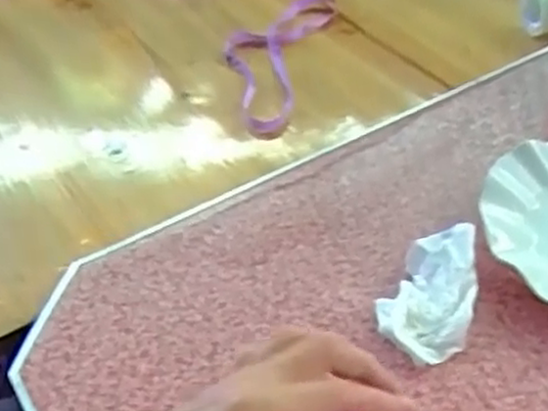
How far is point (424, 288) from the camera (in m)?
0.469
